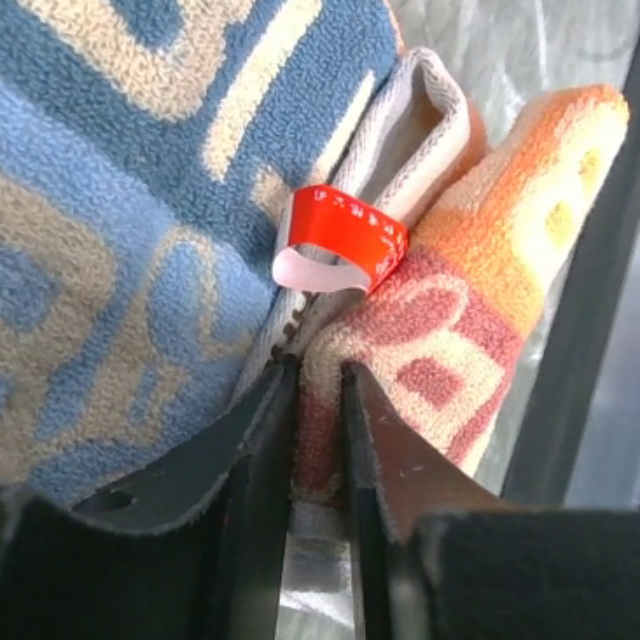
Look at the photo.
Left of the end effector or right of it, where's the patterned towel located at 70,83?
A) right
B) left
B
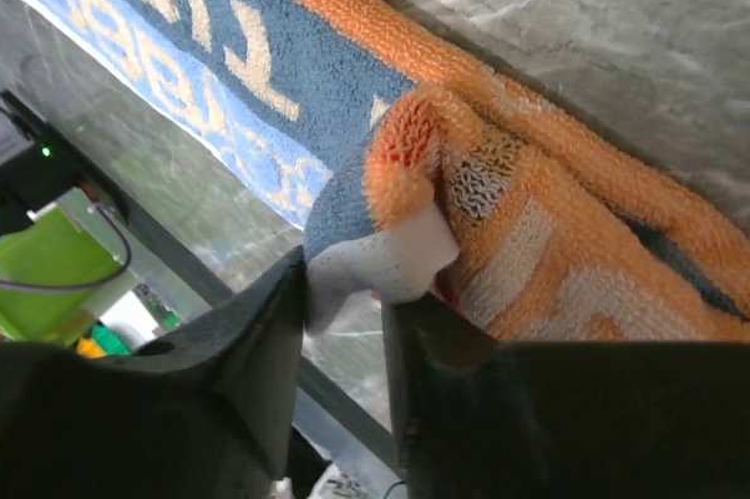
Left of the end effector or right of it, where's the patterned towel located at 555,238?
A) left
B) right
B
